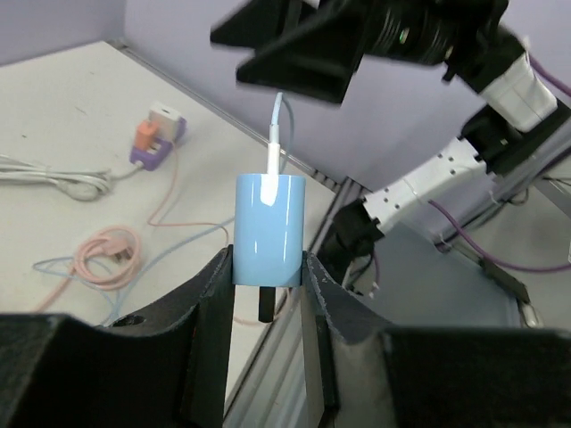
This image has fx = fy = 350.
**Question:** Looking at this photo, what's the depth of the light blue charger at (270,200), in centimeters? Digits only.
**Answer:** 13.3

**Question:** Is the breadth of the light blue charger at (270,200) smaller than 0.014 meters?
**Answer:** no

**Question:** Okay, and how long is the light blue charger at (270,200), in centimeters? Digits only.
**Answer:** 4.2

